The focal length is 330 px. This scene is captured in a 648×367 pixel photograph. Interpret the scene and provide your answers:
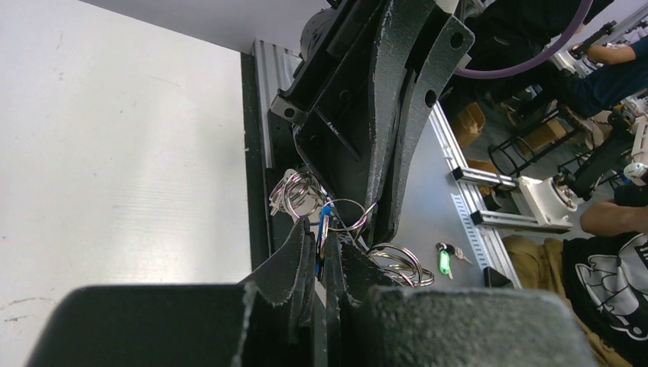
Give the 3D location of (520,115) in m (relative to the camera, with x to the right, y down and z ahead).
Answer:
(2.267, -0.846, 3.888)

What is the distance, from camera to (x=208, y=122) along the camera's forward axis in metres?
0.543

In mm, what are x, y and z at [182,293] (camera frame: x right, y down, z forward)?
(-14, 10, 32)

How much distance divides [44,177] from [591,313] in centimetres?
111.8

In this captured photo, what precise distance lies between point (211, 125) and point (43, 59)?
0.234 m

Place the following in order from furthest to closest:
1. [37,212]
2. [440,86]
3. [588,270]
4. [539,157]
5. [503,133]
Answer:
[503,133]
[539,157]
[588,270]
[37,212]
[440,86]

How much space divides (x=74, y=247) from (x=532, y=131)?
159.57 inches

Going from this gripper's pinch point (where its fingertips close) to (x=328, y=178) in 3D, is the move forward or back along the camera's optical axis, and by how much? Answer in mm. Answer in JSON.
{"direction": "forward", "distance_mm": 23}

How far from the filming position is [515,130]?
3.913 meters

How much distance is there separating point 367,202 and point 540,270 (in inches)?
39.30

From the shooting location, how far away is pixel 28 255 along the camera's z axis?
336 millimetres

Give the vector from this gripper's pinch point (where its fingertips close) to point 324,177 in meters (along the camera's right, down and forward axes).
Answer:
(-0.001, -0.023, 0.023)

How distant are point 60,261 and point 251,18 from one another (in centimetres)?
54.1

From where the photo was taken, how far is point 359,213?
0.478ft

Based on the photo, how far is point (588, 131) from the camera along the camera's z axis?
10.938 ft

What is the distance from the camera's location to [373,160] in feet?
0.487

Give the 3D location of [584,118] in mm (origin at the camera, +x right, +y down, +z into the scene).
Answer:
(2351, -629, 3006)

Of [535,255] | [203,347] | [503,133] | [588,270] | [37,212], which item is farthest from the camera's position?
[503,133]

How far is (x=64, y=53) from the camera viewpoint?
47.3 cm

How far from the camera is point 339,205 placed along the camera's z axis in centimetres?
15.7

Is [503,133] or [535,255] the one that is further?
[503,133]

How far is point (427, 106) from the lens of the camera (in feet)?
0.569

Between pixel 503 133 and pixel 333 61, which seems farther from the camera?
pixel 503 133

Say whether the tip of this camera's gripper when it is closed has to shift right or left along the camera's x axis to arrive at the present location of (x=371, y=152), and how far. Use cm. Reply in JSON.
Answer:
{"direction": "right", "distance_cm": 2.1}

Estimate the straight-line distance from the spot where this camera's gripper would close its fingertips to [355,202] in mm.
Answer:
18

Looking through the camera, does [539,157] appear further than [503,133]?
No

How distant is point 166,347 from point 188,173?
486 mm
